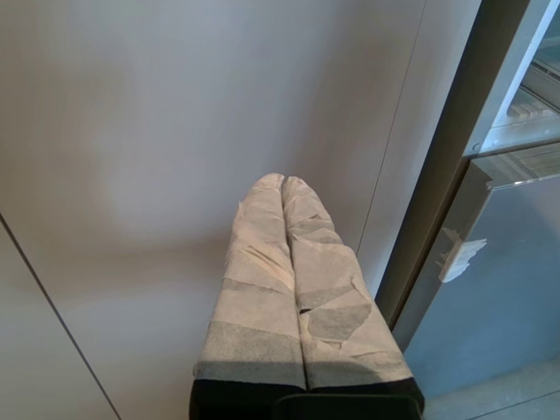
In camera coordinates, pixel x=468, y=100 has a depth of 537mm.
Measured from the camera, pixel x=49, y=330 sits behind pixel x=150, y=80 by 185mm.
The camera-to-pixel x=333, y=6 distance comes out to 389mm.
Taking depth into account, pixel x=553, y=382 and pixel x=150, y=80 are 1337mm apart.
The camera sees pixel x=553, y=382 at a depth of 1209mm.
